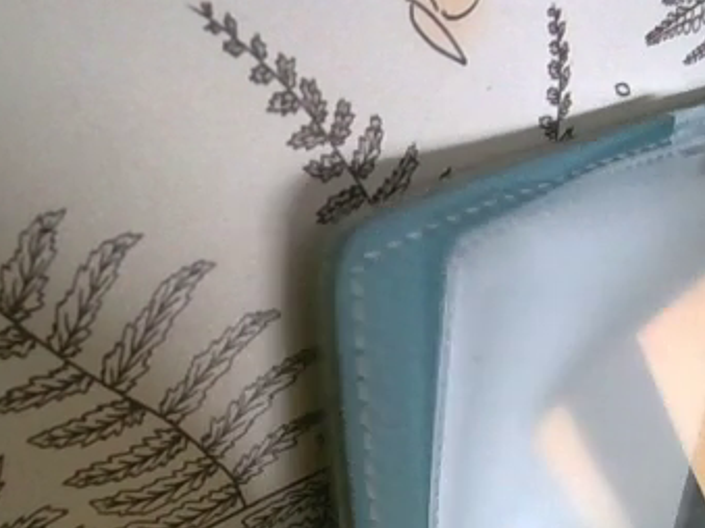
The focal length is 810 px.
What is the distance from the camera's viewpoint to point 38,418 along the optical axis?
6.5cm

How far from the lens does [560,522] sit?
113mm

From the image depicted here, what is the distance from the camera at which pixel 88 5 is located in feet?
0.190

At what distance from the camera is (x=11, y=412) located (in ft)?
0.207

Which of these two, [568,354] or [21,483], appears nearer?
[21,483]

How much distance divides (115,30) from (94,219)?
1.5 centimetres

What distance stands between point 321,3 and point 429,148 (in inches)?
0.81

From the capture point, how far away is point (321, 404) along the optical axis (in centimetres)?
8.7

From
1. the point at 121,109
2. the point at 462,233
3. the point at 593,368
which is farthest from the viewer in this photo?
the point at 593,368

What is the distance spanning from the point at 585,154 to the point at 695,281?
3.2 cm

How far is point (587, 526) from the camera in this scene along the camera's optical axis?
0.388 ft

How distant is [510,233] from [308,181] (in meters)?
0.023

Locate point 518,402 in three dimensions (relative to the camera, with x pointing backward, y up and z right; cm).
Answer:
(-9.7, -1.6, 1.9)

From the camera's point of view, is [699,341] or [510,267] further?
[699,341]

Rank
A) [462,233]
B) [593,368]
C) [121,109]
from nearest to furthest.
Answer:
[121,109] < [462,233] < [593,368]

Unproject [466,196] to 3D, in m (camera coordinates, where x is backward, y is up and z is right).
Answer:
(-0.083, 0.007, 0.011)

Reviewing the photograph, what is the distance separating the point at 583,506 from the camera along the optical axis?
116 millimetres

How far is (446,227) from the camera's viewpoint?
81mm

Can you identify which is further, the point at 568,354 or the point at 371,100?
the point at 568,354

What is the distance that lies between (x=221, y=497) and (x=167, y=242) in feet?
0.096

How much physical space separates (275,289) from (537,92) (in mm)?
39

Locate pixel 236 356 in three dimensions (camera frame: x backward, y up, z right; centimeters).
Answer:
(-7.7, -0.9, -1.1)

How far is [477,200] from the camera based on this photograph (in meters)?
0.083
